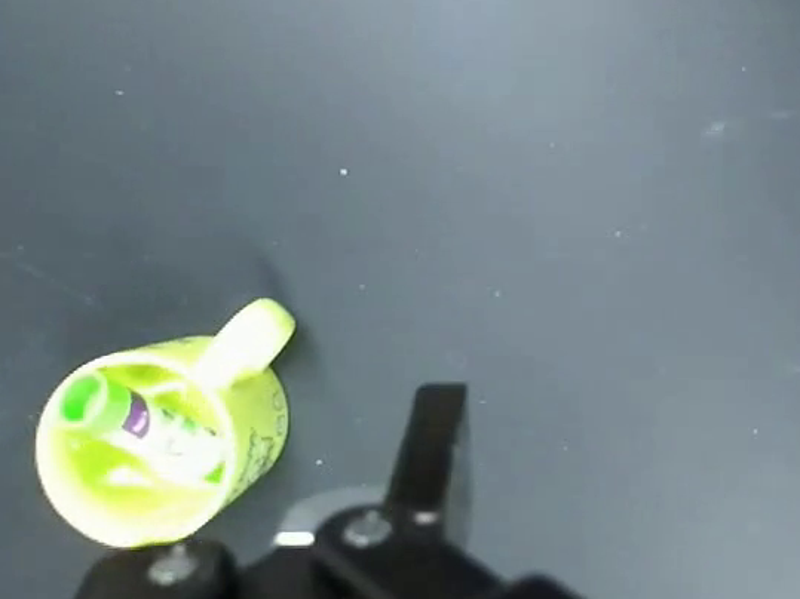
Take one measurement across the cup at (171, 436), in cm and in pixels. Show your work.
Real size ≈ 11.7 cm
Endpoints: (42, 483), (283, 396)
Size in the image = √((283 − 42)² + (483 − 396)²) = 256 px
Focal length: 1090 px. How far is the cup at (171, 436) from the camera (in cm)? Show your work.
Distance = focal length × real size ÷ size in the image = 1090 × 11.7 ÷ 256 = 49.8 cm
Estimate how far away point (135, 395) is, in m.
0.48
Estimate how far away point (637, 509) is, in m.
0.58
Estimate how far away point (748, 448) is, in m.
0.57
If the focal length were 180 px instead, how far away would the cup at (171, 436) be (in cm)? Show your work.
Distance = focal length × real size ÷ size in the image = 180 × 11.7 ÷ 256 = 8.2 cm
